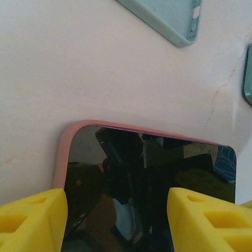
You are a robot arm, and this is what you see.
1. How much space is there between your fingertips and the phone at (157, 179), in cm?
3.7 cm
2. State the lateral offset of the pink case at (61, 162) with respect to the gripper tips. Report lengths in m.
Left: 0.024 m
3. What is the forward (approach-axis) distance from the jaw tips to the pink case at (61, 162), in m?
0.009 m
